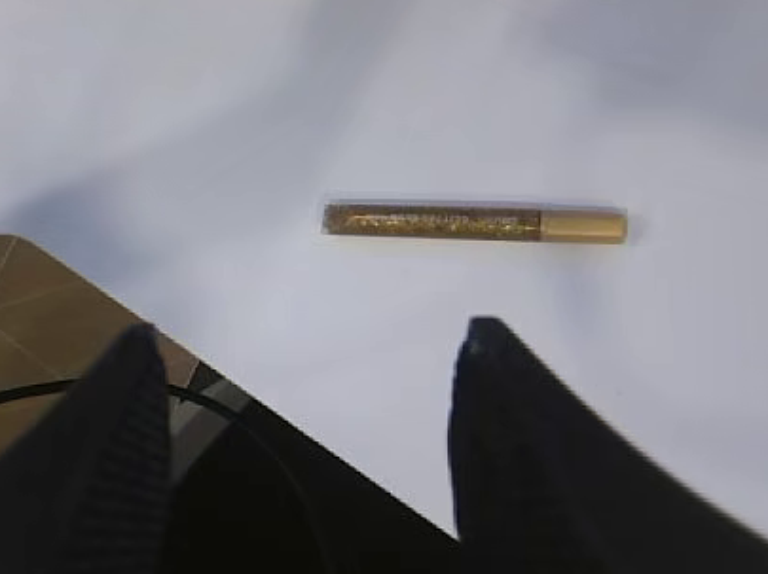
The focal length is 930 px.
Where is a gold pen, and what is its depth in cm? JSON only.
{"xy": [475, 224], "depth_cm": 39.6}
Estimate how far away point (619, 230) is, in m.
0.38
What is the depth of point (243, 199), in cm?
45.0
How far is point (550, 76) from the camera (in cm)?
40.2
